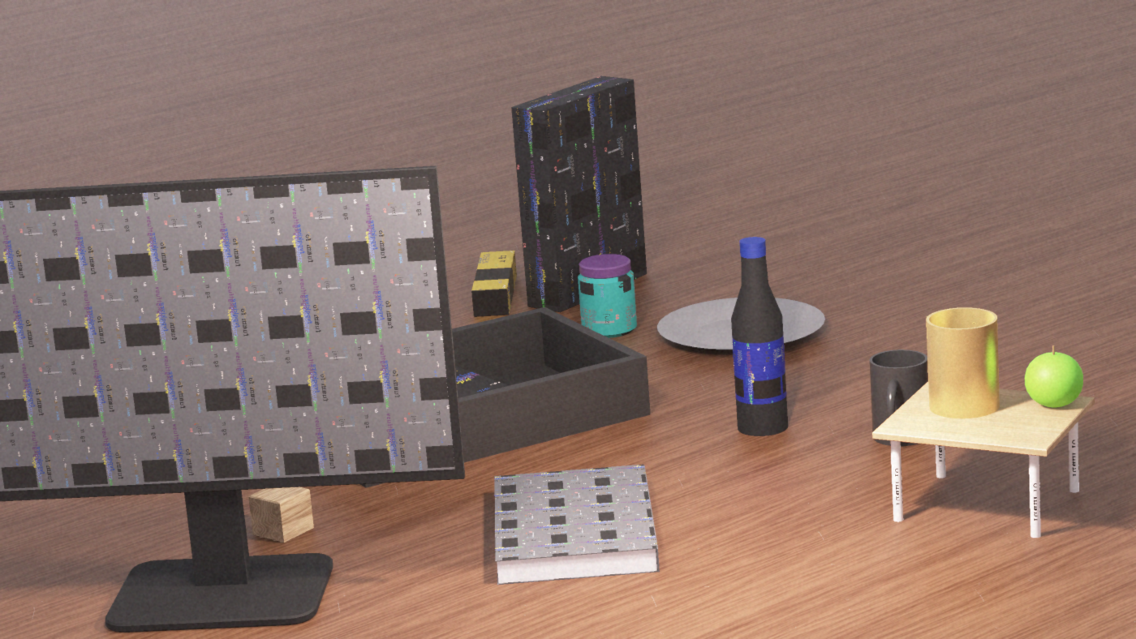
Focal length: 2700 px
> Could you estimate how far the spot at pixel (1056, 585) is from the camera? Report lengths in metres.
Looks like 2.71 m.
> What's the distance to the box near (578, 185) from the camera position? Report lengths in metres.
That's 3.69 m.
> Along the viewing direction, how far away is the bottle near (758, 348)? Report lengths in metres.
About 3.14 m from the camera.
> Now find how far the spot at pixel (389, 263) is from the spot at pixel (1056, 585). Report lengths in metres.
Estimated: 0.74 m.
